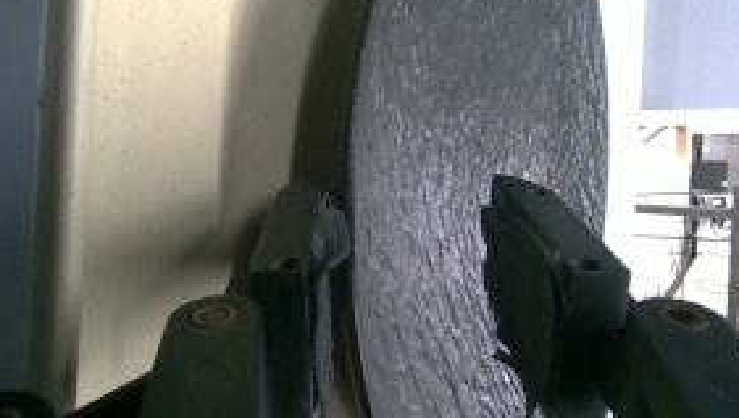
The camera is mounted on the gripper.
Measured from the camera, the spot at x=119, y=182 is 3.5 inches away.
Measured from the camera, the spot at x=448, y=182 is 6.1 inches away.
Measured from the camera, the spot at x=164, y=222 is 3.8 inches away.
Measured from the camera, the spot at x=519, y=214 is 3.6 inches away.
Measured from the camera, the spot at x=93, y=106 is 3.3 inches away.
